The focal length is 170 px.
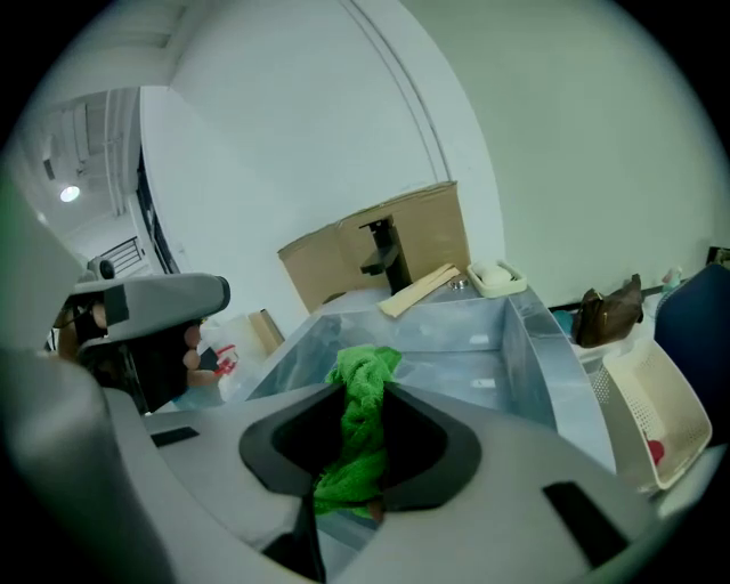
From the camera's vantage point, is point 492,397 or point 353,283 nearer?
point 492,397

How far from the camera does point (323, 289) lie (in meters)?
0.595

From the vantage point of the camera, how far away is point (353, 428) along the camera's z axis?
0.092m

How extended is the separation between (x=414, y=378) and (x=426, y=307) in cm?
14.9

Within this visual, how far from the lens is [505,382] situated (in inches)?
9.35

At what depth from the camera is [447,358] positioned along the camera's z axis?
0.338m

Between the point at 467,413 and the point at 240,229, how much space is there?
91.0 centimetres

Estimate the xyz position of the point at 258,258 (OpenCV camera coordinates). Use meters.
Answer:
(-0.481, -0.170, 0.681)

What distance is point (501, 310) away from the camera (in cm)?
25.8

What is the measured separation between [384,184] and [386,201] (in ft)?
0.169

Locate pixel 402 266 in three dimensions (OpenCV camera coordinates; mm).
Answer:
(75, -63, 354)

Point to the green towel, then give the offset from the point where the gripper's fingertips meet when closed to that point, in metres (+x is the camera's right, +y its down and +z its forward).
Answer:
(361, 422), offset (0.003, 0.026, -0.013)

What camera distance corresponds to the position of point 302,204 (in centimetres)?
48.3

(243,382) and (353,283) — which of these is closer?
(353,283)

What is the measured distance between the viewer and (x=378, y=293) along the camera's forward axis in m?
0.439

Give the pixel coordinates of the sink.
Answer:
[536,354]

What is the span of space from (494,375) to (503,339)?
7.2 cm

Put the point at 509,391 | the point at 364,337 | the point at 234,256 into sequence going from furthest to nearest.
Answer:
the point at 234,256 → the point at 364,337 → the point at 509,391

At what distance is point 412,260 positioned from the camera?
417 mm
